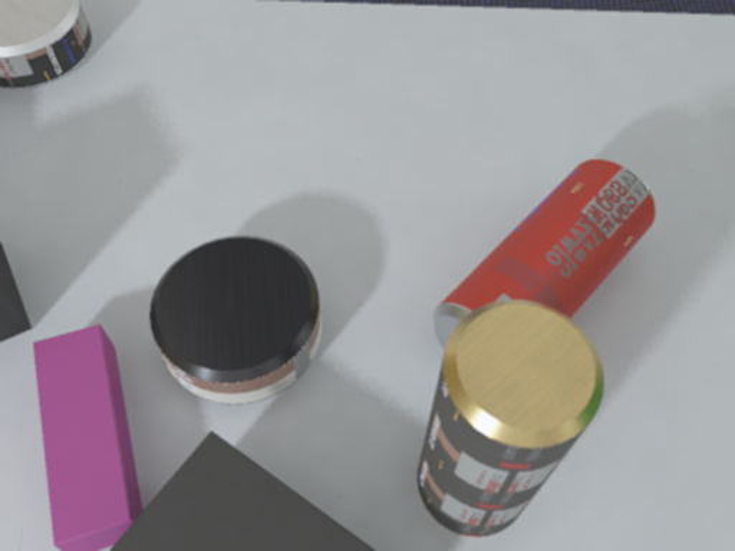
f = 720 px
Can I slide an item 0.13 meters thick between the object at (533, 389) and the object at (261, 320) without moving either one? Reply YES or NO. NO
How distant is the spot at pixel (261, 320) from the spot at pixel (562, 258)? ~0.15 meters
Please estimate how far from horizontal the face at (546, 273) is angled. ~15 degrees
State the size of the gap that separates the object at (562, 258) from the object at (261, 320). ~0.06 meters
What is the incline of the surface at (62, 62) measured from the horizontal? ~90 degrees
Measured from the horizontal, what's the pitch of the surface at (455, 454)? ~90 degrees
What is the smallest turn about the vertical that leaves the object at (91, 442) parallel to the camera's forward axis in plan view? ~20 degrees
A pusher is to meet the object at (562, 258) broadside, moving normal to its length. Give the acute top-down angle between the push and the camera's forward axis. ~48 degrees
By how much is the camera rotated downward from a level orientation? ~58 degrees
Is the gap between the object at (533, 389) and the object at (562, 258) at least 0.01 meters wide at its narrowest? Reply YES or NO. YES
